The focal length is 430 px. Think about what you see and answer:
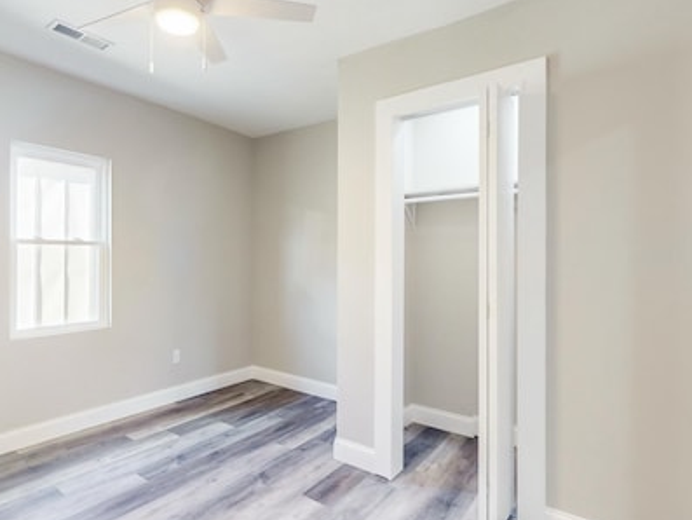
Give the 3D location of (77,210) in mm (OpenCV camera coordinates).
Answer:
(-2174, -401, 3165)

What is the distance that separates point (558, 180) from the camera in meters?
2.27

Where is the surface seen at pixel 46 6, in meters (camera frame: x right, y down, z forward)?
(-1.64, -1.39, 2.10)

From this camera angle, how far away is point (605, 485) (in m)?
2.18

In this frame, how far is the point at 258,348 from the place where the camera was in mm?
4716

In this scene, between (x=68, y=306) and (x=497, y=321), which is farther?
(x=68, y=306)

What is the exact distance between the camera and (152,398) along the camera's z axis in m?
3.61

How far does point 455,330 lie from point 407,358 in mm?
455

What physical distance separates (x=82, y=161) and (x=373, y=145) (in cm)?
226

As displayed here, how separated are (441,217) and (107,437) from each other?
10.1ft

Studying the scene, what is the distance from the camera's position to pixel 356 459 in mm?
2868

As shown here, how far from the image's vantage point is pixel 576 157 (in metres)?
2.24

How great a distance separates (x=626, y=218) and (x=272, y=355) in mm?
3437

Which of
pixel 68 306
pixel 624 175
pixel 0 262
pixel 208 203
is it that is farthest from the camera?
pixel 208 203

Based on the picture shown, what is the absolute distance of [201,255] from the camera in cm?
413

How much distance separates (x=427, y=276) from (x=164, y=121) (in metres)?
2.70

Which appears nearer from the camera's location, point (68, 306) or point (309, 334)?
point (68, 306)

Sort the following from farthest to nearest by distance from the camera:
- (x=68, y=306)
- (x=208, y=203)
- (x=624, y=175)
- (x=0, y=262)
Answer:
1. (x=208, y=203)
2. (x=68, y=306)
3. (x=0, y=262)
4. (x=624, y=175)

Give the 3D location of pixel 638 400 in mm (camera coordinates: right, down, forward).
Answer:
(1254, 616, 2133)

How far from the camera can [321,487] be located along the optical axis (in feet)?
8.46

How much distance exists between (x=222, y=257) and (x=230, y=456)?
2116 mm

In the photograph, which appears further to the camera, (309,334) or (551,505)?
(309,334)

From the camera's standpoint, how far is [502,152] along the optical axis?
2.21 metres
